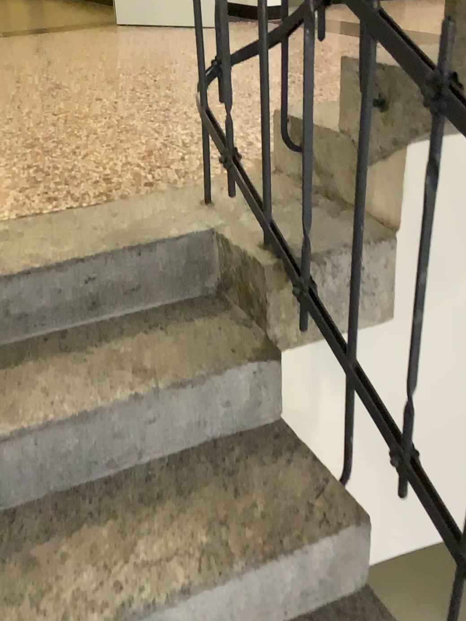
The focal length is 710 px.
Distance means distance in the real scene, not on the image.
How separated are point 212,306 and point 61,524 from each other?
551 mm

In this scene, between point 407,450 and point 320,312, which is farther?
point 320,312

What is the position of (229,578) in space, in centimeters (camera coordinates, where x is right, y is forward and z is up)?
(-1, 109, -40)

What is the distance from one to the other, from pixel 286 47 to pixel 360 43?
3.47ft

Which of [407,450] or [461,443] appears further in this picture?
[461,443]

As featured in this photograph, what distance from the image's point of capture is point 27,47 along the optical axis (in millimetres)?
4326

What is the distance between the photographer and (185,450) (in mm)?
1331

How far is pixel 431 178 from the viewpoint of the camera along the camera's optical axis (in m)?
0.93

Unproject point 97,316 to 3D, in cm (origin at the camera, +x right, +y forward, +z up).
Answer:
(-28, 147, -1)

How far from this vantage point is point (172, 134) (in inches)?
90.8

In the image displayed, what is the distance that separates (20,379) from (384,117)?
860 mm

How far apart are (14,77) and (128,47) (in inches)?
36.6

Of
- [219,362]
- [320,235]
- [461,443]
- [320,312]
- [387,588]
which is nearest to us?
[320,312]

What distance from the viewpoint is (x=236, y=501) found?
122cm

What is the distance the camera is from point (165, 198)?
1713mm

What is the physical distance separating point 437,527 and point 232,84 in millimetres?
1533

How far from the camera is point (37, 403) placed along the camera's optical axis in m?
1.23

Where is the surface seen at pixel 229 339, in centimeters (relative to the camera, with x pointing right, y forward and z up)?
(-1, 141, -6)

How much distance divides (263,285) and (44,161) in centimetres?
99

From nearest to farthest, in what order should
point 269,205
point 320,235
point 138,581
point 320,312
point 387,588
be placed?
point 138,581, point 320,312, point 320,235, point 269,205, point 387,588

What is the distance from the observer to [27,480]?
3.98 feet

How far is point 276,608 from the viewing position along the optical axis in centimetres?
116

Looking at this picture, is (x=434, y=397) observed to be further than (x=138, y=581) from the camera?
Yes
